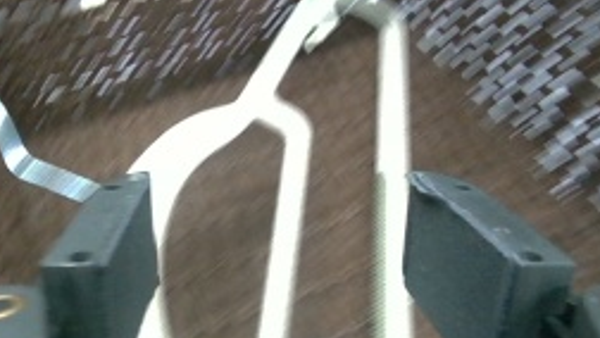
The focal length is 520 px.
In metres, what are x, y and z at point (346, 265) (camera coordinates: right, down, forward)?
(0.021, 0.044, 0.240)

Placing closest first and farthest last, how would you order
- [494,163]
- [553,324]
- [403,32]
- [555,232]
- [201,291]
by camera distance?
[553,324] → [201,291] → [555,232] → [494,163] → [403,32]

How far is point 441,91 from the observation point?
308 mm

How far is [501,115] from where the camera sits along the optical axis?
0.284 metres

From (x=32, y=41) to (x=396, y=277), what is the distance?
210 millimetres

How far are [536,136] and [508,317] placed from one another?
212 millimetres

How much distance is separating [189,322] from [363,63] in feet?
0.613

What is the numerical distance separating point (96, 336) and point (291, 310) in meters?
0.163

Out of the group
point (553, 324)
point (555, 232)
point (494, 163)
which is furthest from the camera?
point (494, 163)

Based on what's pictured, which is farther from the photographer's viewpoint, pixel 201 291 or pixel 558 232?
pixel 558 232

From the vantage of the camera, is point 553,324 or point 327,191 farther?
point 327,191

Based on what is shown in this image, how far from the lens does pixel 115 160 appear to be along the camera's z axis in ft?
0.874

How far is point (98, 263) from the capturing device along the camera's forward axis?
0.223ft

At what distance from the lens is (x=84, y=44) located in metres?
0.260

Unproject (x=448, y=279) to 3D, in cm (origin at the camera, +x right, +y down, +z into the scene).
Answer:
(2.5, 1.9, 9.1)

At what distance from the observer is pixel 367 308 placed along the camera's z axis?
229mm

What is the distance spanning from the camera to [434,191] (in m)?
0.097

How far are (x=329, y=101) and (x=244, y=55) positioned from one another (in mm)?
60

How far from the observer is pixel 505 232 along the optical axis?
0.271 ft

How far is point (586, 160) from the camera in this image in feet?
0.804

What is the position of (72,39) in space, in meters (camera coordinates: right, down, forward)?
(-0.117, -0.067, 0.254)

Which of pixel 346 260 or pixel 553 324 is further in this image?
pixel 346 260

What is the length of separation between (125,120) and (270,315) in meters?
0.139
